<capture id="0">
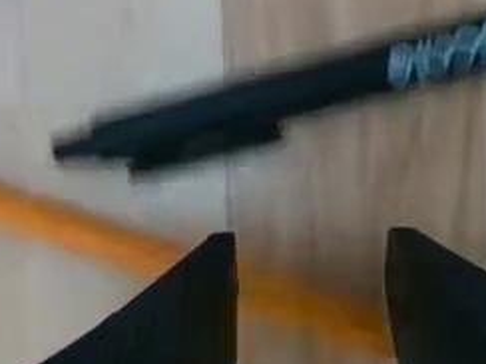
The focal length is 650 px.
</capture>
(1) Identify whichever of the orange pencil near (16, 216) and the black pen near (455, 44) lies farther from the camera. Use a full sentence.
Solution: As for the orange pencil near (16, 216) and the black pen near (455, 44), the farther away is the orange pencil.
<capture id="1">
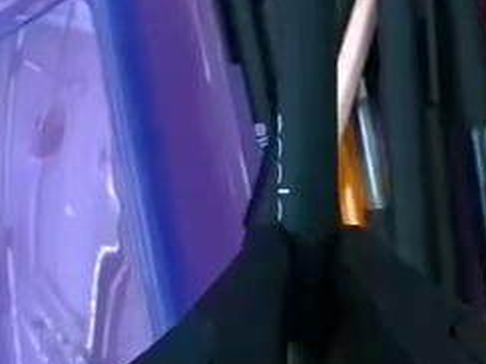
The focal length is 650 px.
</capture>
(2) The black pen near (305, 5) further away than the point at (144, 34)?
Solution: no
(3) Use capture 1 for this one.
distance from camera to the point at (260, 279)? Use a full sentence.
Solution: The distance between the lens and the point at (260, 279) is 85 millimetres.
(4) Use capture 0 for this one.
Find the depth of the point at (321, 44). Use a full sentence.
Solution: The estimated depth of the point at (321, 44) from the camera is 117 millimetres.
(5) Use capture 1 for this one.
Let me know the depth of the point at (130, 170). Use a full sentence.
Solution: Relative to the camera, the point at (130, 170) sits at a depth of 185 millimetres.
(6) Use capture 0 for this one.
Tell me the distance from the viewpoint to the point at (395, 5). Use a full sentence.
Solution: The distance from the camera to the point at (395, 5) is 113 millimetres.
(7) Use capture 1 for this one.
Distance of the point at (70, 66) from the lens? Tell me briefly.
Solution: The depth of the point at (70, 66) is 243 millimetres.
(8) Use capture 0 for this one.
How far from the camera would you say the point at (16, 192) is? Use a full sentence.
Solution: The z-distance from the camera to the point at (16, 192) is 134 millimetres.
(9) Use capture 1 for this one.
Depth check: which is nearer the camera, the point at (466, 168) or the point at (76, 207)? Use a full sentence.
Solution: In the depth comparison of the point at (466, 168) and the point at (76, 207), the closer one is the point at (466, 168).
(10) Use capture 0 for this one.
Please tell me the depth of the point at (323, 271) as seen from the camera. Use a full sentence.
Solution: The distance between the lens and the point at (323, 271) is 118 millimetres.
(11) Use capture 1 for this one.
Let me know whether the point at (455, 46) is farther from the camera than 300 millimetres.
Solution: no
